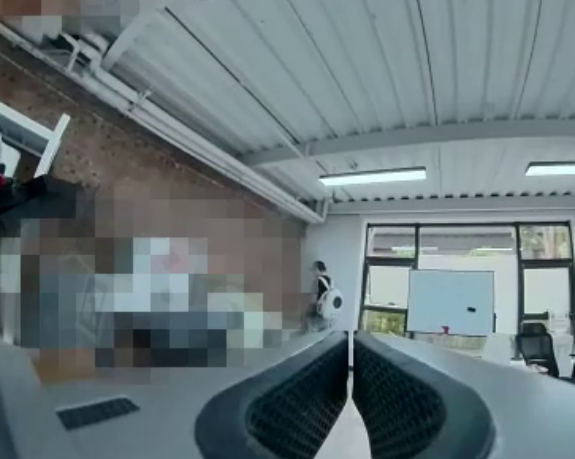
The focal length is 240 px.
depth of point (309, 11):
1.18 metres
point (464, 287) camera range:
2.61 metres
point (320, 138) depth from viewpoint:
2.54 metres
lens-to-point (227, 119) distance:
2.55 metres
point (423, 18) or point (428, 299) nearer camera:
point (423, 18)
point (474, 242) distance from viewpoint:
3.15 metres
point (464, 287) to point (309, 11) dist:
3.48 metres
